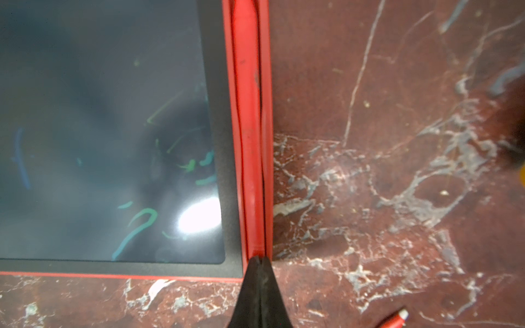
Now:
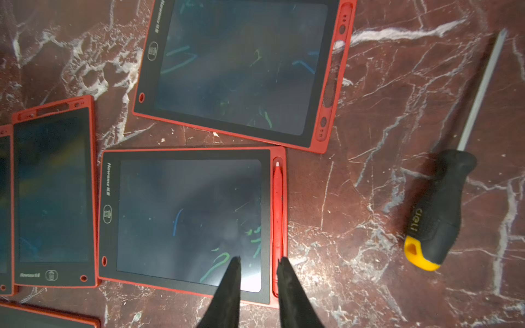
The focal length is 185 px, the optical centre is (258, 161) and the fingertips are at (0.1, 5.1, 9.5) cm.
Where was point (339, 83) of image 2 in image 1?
out of view
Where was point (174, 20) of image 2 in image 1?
out of view
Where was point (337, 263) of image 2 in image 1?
[368, 204]
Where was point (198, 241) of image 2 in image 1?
[86, 195]
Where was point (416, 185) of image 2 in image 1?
out of view
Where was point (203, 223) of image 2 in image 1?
[85, 161]
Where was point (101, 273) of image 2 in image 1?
out of view
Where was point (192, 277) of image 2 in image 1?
[97, 254]
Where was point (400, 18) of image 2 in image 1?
out of view
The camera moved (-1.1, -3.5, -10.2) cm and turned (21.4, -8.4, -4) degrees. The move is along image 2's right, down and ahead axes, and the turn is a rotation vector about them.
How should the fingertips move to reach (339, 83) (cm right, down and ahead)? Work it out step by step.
Match in image 1: out of view, so can't triangulate
Depth by eye ≈ 17.1 cm
Right of the camera ≈ 7.6 cm
Down from the camera ≈ -6.7 cm
From the fingertips = (right, down, depth) - fingertips = (7.6, -6.7, 17.1) - (0.1, 5.1, 9.5) = (7.5, -11.8, 7.6) cm
Between the fingers? no
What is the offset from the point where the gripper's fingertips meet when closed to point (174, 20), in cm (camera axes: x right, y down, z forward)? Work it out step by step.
Match in image 1: out of view, so can't triangulate
Depth by eye ≈ 21.4 cm
Right of the camera ≈ -9.7 cm
Down from the camera ≈ -15.2 cm
From the fingertips = (right, down, depth) - fingertips = (-9.7, -15.2, 21.4) - (0.1, 5.1, 9.5) = (-9.8, -20.3, 11.9) cm
Between the fingers? no
